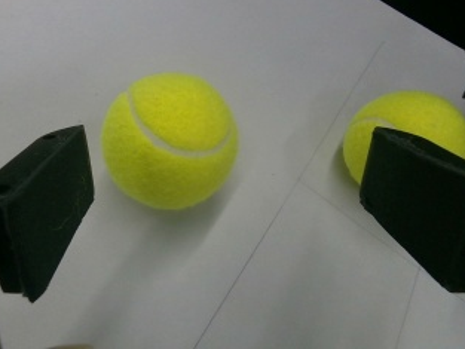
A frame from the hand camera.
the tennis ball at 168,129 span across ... 61 millimeters
